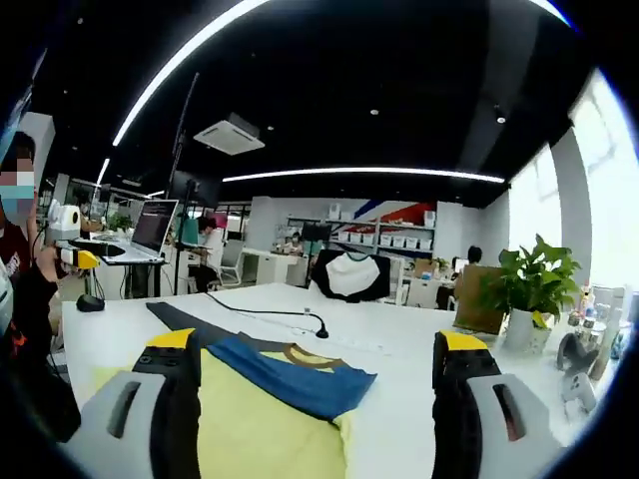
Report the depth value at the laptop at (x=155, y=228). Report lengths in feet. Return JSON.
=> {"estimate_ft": 2.3}
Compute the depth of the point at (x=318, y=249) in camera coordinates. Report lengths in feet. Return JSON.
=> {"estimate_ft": 13.8}
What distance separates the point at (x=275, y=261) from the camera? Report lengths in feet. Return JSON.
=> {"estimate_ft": 11.8}
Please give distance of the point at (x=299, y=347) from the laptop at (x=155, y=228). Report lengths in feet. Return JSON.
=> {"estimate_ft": 2.5}
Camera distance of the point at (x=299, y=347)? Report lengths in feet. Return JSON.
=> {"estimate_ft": 1.5}
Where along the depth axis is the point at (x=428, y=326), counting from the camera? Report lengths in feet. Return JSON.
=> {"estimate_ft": 2.2}
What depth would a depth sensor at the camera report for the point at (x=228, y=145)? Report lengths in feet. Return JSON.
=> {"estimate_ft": 10.4}
